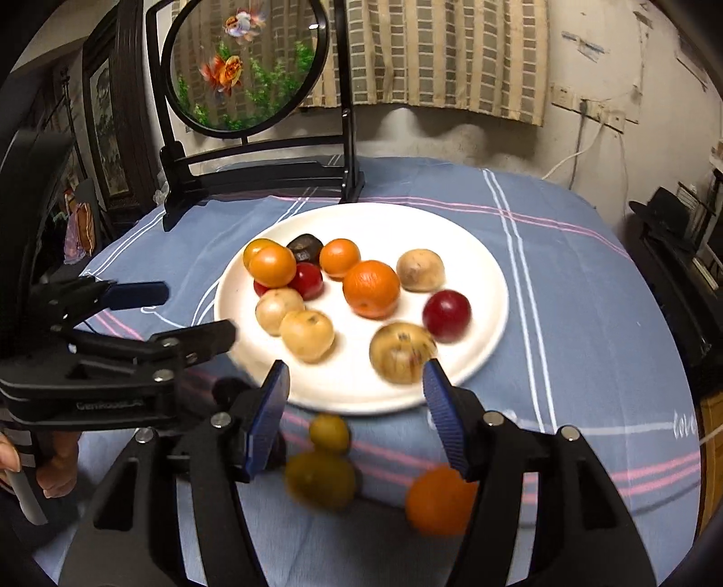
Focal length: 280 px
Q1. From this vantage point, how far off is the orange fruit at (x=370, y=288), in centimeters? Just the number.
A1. 20.8

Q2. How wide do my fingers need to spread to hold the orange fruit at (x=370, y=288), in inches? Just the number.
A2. 1.8

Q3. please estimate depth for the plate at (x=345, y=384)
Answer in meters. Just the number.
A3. 0.188

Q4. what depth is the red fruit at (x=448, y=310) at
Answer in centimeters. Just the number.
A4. 19.0

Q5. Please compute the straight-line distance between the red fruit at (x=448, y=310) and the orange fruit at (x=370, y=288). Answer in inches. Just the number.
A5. 2.4

